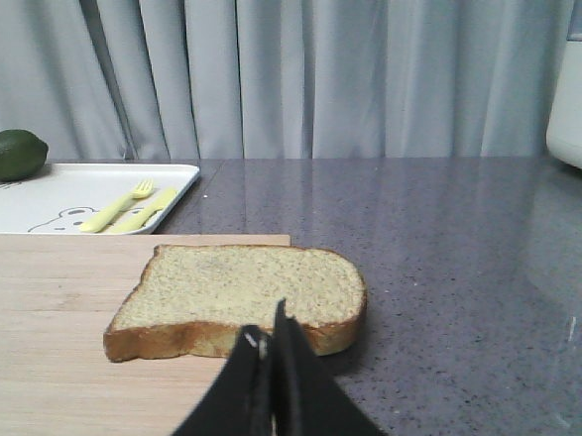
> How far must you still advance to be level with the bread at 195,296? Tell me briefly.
The approach depth from the fingertips to the bread at 195,296 is about 15.4 cm.
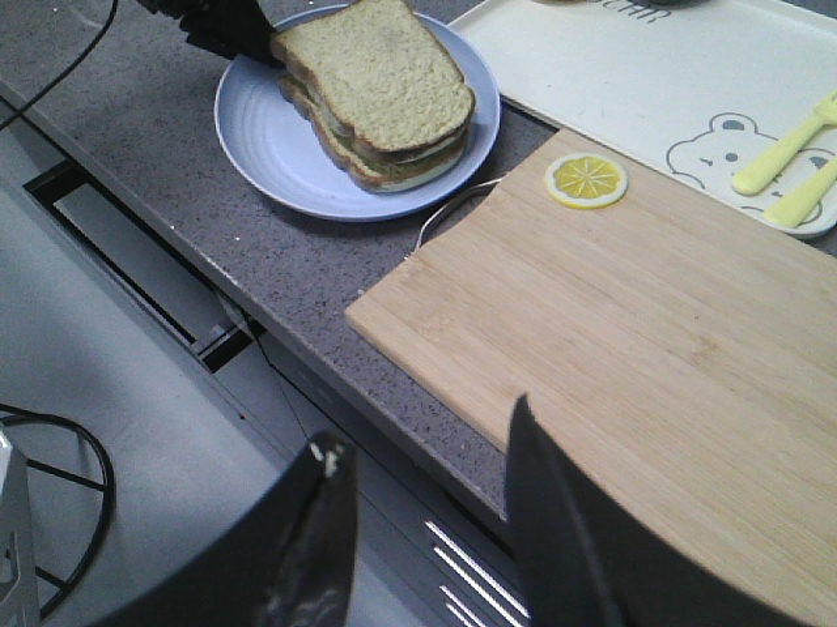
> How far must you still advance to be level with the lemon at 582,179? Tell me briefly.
The approach depth from the fingertips to the lemon at 582,179 is about 37.0 cm.
